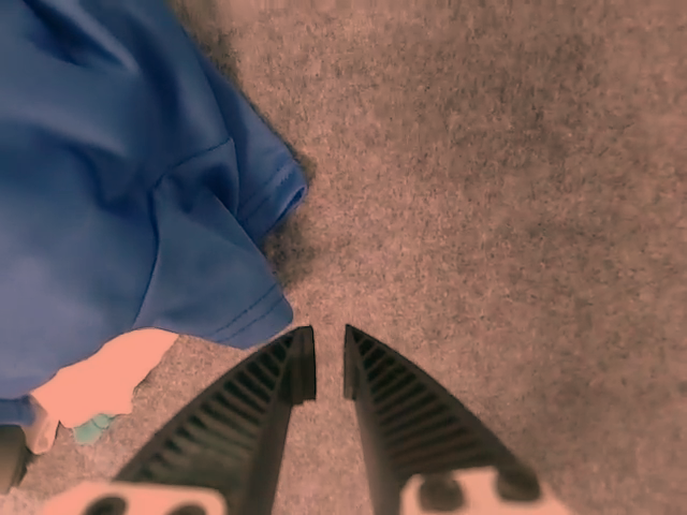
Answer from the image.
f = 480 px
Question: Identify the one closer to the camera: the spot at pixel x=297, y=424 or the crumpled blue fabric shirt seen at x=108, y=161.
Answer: The closer one is the crumpled blue fabric shirt seen at x=108, y=161.

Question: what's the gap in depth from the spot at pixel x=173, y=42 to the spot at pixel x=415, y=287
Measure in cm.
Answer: It's 5.6 centimetres deeper.

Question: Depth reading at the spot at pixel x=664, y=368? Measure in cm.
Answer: Approximately 24.2 centimetres.

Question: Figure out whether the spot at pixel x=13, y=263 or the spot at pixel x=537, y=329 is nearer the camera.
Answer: That would be the spot at pixel x=13, y=263.

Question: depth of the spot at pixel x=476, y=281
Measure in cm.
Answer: The spot at pixel x=476, y=281 sits about 23.6 centimetres away.

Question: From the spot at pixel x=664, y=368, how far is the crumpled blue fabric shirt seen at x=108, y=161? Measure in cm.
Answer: 26.6 centimetres

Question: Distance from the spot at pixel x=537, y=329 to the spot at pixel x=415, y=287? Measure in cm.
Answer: I'd say 6.4 centimetres.

